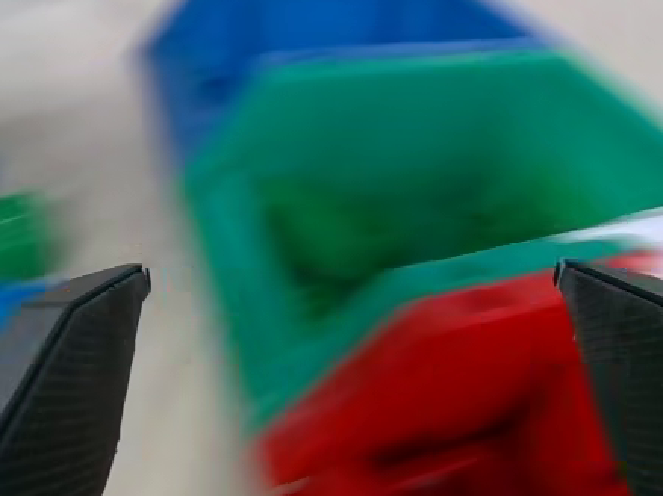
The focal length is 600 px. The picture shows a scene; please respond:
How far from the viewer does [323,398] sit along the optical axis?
14.8cm

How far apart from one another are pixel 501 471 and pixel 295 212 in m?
0.12

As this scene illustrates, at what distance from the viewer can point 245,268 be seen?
0.20 meters

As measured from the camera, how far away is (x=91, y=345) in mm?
76

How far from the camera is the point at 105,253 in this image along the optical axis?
259 millimetres

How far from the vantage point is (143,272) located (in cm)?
9.7

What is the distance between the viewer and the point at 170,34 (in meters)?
0.31

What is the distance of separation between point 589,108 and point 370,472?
0.18 m

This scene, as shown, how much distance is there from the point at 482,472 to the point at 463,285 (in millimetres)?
67

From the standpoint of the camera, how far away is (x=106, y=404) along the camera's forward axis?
0.08 metres

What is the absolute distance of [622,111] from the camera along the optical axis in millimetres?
242

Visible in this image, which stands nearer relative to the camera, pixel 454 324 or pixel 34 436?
pixel 34 436

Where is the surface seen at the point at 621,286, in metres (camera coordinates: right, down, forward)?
(0.041, 0.005, 0.085)

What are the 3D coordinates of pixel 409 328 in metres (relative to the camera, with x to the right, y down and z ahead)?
(0.017, 0.018, 0.134)

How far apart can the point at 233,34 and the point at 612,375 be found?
11.32 inches

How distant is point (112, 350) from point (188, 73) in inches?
9.49

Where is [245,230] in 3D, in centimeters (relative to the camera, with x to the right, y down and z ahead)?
(-3.0, -0.6, 21.3)

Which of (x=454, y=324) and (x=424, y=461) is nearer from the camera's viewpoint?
(x=454, y=324)

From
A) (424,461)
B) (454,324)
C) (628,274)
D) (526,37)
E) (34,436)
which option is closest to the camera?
(34,436)

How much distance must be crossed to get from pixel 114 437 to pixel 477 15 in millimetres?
302

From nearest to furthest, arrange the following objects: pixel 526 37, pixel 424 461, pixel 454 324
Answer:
pixel 454 324, pixel 424 461, pixel 526 37

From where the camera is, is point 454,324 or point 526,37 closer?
point 454,324

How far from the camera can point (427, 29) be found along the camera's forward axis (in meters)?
0.37
